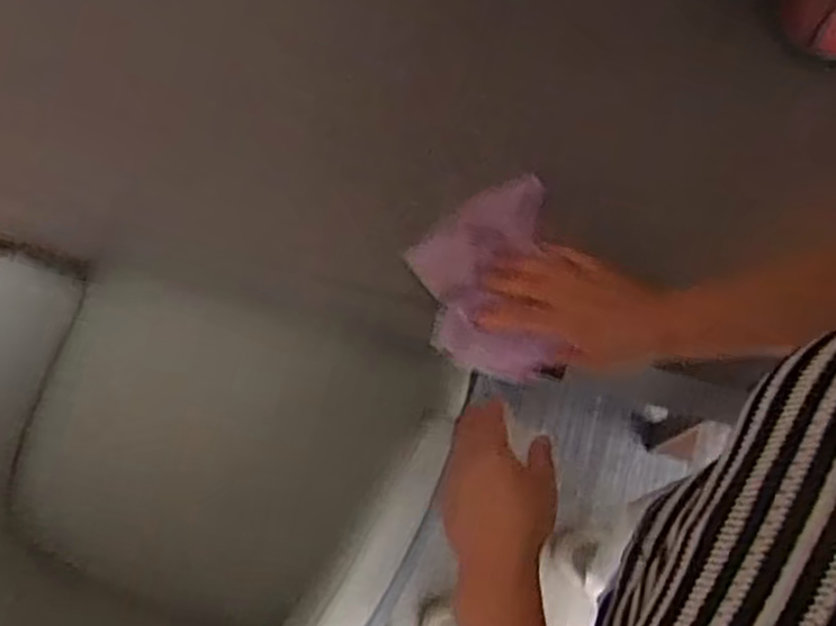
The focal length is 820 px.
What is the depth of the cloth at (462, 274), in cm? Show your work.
Endpoints: (523, 174), (523, 381)
True size ≈ 17.2 cm
Size in pixels = 381 - 174 = 207 px
Depth = focal length × true size / size in pixels = 820 × 17.2 / 207 = 68.1 cm
